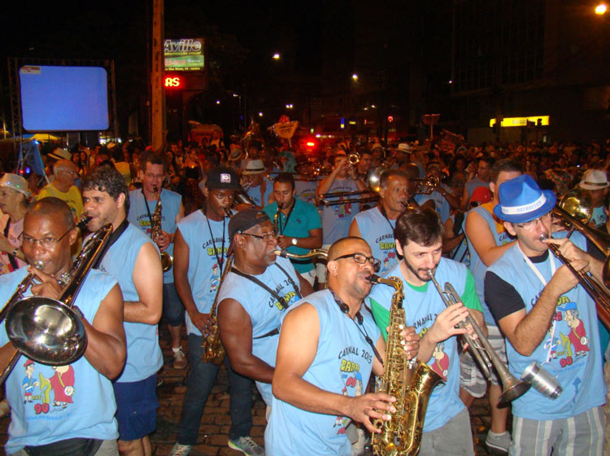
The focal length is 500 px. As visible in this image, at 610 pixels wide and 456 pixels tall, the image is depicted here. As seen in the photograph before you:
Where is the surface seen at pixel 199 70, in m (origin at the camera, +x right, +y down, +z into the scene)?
(-6.20, -9.27, 29.53)

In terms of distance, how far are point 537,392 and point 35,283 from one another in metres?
3.08

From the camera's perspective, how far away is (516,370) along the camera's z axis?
3.35m

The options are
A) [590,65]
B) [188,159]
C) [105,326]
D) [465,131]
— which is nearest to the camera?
[105,326]

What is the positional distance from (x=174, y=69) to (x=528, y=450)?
2931 cm

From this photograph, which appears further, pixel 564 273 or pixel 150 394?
pixel 150 394

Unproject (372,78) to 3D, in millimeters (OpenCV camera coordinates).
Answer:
(8234, -18315, 61531)

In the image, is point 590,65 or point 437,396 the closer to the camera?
point 437,396

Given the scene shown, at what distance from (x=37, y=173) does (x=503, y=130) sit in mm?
35135

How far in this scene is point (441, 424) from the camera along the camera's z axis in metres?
3.21

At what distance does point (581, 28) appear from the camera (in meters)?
32.1

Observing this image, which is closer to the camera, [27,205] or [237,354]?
[237,354]

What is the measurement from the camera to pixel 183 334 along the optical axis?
301 inches

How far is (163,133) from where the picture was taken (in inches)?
493

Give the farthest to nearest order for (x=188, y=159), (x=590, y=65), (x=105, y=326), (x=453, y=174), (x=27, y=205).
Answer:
(x=590, y=65)
(x=188, y=159)
(x=453, y=174)
(x=27, y=205)
(x=105, y=326)

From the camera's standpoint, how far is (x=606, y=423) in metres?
3.78

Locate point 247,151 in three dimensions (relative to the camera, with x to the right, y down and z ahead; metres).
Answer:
(-1.32, -1.77, 11.55)

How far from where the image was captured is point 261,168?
8320mm

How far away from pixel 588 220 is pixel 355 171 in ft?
14.5

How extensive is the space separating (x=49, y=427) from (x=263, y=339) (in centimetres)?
149

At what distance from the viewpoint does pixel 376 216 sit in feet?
17.8

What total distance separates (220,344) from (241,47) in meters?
36.7

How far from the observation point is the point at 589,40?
31594mm
